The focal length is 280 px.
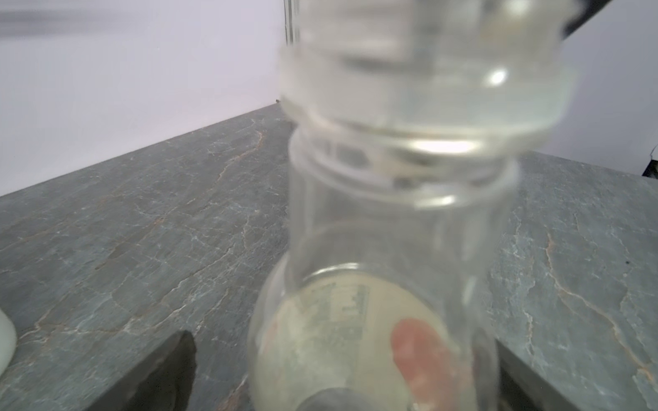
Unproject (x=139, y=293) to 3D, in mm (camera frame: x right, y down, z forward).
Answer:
(-158, 68, 234)

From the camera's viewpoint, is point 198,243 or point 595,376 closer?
point 595,376

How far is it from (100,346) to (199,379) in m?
0.081

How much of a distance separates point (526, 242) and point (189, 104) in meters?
0.583

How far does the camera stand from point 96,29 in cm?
39.4

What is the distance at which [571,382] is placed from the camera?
0.188 m

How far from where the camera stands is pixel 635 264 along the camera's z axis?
0.271 meters

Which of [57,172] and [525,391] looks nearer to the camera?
[525,391]

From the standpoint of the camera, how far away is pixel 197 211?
12.74 inches

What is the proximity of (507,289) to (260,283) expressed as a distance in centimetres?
21.1

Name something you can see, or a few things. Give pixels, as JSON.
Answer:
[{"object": "orange-marked bottle", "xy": [396, 243]}]

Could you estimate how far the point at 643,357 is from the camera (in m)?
0.202

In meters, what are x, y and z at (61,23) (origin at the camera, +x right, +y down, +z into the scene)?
(-0.369, -0.236, 0.363)

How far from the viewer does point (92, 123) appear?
424 mm

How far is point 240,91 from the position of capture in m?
0.627

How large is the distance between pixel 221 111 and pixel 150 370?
1.996 feet

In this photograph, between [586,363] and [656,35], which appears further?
[656,35]

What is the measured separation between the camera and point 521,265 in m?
0.267
